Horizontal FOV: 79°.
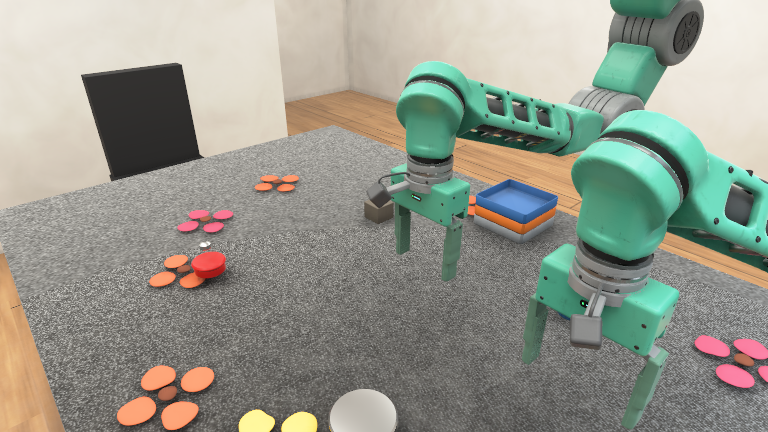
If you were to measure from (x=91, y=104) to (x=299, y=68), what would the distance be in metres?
3.348

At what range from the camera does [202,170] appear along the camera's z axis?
5.420 ft

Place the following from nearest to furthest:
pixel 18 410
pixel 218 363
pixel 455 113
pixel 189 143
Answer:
pixel 455 113 < pixel 218 363 < pixel 18 410 < pixel 189 143

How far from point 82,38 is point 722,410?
3.009 m

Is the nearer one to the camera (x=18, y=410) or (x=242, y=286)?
(x=242, y=286)

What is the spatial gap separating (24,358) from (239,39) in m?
2.122

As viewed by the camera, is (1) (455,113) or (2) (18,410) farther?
(2) (18,410)

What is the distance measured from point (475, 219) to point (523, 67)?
306.3cm

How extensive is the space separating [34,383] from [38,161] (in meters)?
1.328

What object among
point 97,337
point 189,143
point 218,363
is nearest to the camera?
point 218,363

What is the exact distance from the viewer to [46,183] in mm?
2597

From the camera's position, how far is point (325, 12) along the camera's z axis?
17.041 feet

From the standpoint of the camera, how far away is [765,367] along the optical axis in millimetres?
833

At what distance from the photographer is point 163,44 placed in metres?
2.743

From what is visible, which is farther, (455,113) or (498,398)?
(498,398)

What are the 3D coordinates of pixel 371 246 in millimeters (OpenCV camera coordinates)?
(-32, 78, 1209)

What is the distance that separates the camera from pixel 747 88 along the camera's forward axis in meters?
2.865

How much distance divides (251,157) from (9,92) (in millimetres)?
1551

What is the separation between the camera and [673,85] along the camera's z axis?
3.156 meters

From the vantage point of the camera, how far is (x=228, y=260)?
1.153 meters

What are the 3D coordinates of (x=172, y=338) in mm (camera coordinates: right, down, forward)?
(-412, 238, 915)

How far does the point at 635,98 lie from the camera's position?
0.759 meters

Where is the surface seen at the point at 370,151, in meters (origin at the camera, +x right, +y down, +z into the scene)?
(-0.052, -0.249, 1.814)
